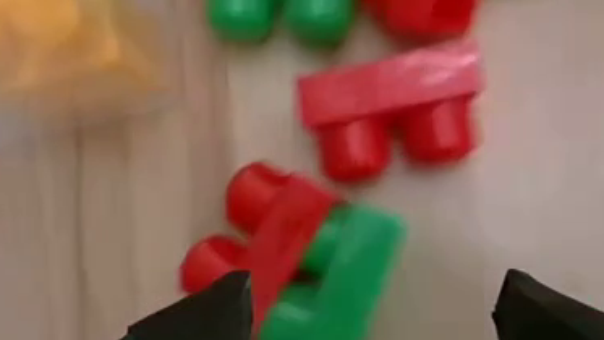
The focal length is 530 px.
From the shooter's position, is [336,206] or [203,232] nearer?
[336,206]

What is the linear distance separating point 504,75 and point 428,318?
0.320 ft

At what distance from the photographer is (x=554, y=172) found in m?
0.192

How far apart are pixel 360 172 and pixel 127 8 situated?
111mm

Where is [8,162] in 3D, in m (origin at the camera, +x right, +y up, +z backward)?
(-0.128, 0.003, -0.236)

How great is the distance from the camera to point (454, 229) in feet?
0.641

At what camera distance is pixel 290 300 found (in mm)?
175

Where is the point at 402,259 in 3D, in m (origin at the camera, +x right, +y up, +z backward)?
(0.038, -0.034, -0.197)

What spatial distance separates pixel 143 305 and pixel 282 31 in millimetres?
125

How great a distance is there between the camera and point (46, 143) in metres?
0.234

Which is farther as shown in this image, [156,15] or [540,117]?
[156,15]

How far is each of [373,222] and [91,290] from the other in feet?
0.412

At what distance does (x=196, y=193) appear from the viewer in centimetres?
21.8

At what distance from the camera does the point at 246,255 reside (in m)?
0.178

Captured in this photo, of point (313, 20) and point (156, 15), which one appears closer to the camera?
point (313, 20)

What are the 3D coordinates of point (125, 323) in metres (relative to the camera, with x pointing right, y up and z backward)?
(-0.072, -0.063, -0.215)

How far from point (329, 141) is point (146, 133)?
0.277 feet

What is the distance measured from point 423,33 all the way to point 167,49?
0.358 feet

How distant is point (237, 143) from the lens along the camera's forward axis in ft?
0.713

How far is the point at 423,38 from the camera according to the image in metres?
0.200

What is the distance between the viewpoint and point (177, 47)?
0.750 ft
